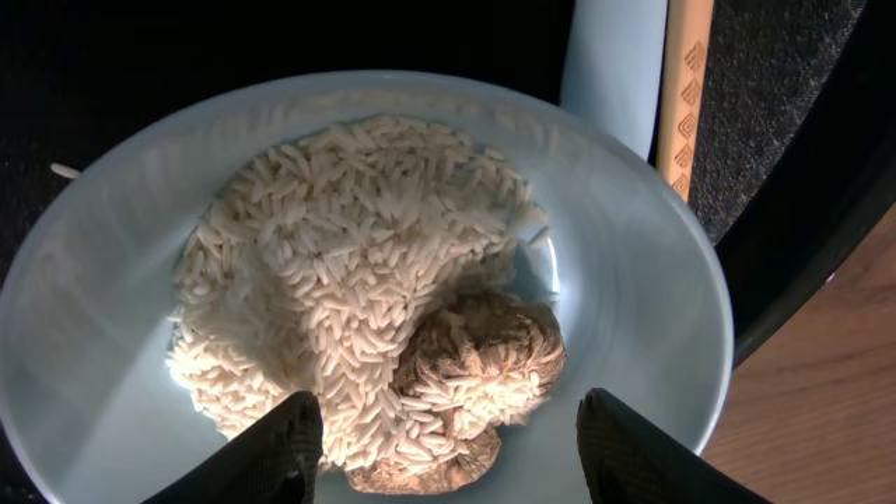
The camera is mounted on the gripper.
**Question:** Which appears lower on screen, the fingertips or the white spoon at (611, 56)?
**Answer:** The fingertips

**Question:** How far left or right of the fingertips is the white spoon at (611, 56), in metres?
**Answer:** Right by 0.033 metres

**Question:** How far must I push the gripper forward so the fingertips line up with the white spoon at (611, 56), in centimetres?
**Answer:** 3.0 centimetres

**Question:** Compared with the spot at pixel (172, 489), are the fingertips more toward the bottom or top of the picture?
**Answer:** Top

